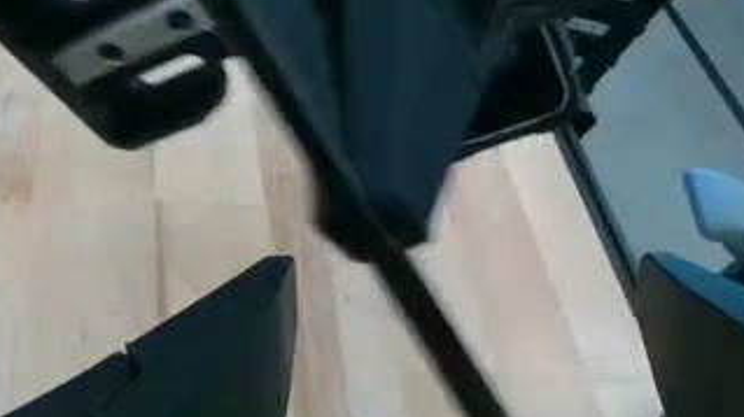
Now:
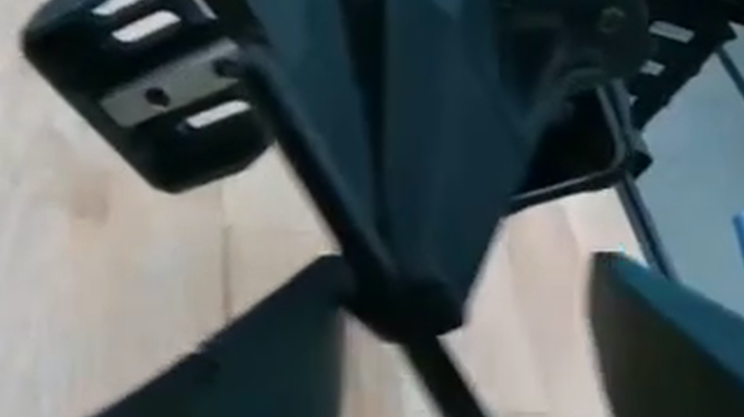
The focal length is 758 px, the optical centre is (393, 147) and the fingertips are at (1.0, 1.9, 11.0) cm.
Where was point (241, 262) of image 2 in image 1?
[175, 238]
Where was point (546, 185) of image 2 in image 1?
[495, 130]
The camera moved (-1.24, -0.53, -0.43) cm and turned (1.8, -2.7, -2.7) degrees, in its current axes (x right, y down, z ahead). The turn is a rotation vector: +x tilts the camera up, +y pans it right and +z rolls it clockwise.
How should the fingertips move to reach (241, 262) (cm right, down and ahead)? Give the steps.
Match in image 1: (175, 238)
Lens distortion: small
Without the rotation = (175, 238) rotated by (-1.8, 2.7, 2.7) degrees = (208, 251)
Parallax in x = 208 − 241 = -33 px
Pixels from centre = 208 − 393 = -185 px
Depth = (focal length × move right − pixels from centre × move ahead) / parallax = (758 × (-1.24) − (-185) × (-0.43)) / (-33) = (-939.92 − 79.55) / (-33) = -1019.47 / (-33) = 30.9 cm
Right of the camera = (x − centre x) × depth / focal length = (241 − 393) × 30.9 / 758 = -6.2 cm
Down from the camera = (y − centre y) × depth / focal length = (262 − 147) × 30.9 / 758 = 4.7 cm
From the fingertips = (right, down, depth) − fingertips = (-6.2, 4.7, 30.9) − (1.0, 1.9, 11.0) = (-7.2, 2.8, 19.9) cm
Between the fingers? no
